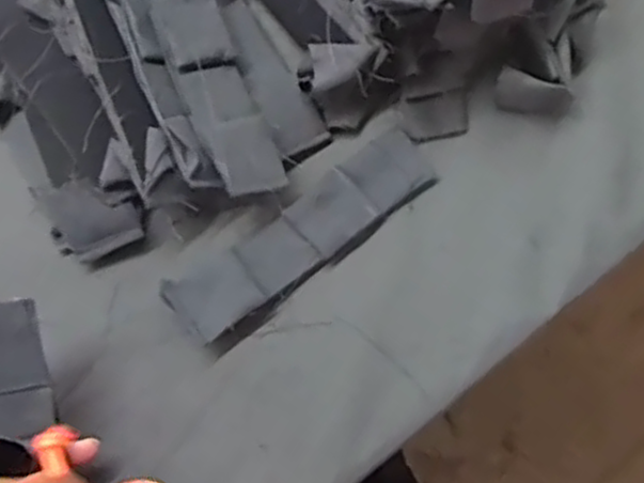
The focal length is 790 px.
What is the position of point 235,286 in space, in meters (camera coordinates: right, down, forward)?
(-0.057, 0.030, 0.516)

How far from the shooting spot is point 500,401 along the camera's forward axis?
4.476 ft

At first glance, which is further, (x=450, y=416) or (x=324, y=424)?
(x=450, y=416)

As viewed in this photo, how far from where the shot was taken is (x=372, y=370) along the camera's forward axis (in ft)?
1.754

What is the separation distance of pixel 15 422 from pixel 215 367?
130mm

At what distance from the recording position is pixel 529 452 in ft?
4.351

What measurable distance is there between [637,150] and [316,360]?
274mm

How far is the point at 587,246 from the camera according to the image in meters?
0.550

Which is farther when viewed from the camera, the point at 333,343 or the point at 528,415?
the point at 528,415

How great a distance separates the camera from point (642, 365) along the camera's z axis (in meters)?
1.369

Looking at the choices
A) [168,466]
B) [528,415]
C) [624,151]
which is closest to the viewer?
[168,466]

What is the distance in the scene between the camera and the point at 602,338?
1397mm

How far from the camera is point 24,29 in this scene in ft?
1.783

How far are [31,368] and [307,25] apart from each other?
29.5 cm

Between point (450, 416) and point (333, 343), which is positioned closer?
point (333, 343)

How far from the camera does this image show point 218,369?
530 mm

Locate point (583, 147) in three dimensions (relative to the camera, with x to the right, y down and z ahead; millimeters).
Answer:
(186, -66, 567)

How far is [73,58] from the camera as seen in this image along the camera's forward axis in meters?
0.535

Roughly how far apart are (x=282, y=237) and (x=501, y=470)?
927mm

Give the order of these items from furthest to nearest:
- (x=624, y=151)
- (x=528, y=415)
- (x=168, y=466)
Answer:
1. (x=528, y=415)
2. (x=624, y=151)
3. (x=168, y=466)

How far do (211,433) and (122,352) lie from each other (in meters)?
0.082

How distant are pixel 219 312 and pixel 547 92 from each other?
0.267 metres

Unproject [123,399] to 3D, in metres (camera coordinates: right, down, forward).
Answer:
(-0.133, 0.105, 0.525)
